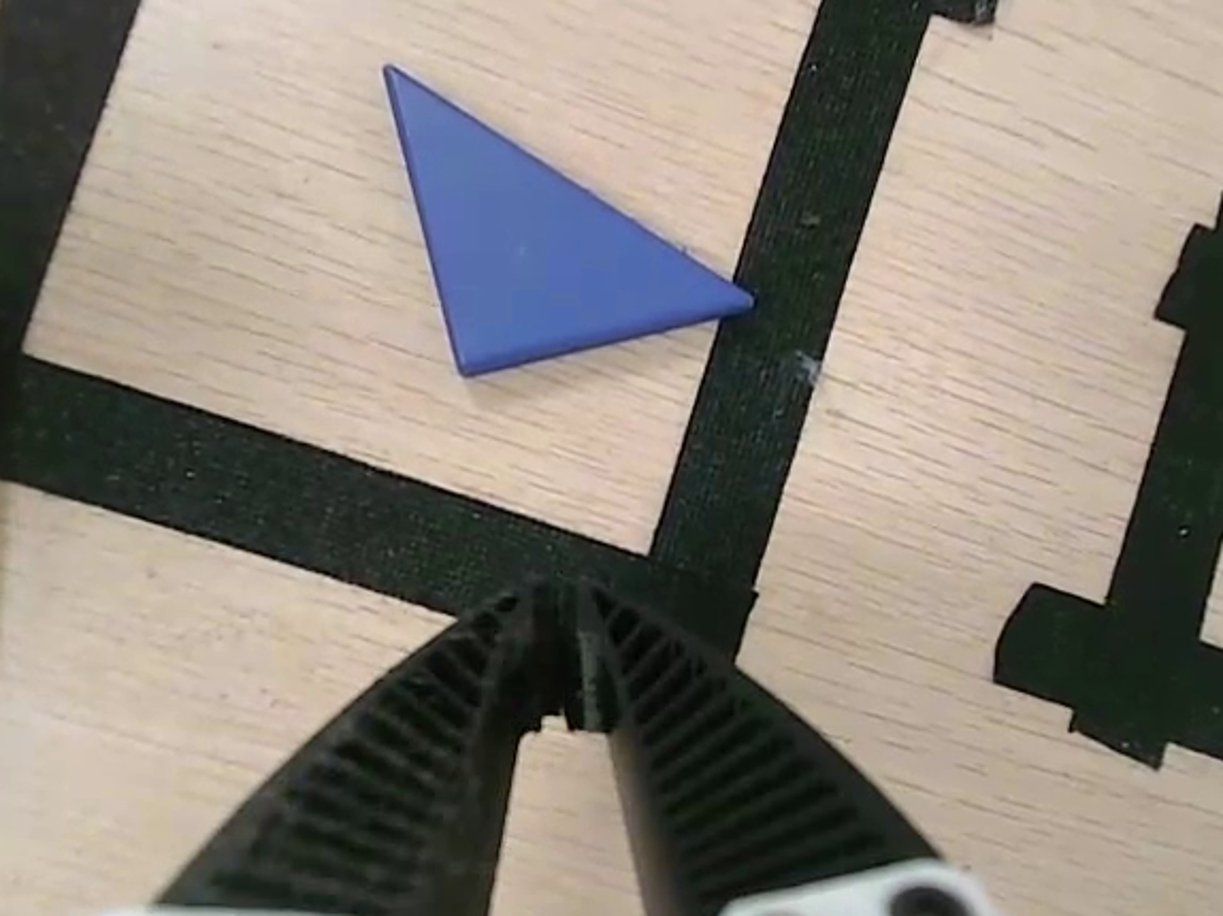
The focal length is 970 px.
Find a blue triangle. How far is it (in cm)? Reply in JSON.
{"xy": [531, 250], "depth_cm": 14.7}
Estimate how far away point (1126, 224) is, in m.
0.169
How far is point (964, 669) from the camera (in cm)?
16.5
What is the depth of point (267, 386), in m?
0.151
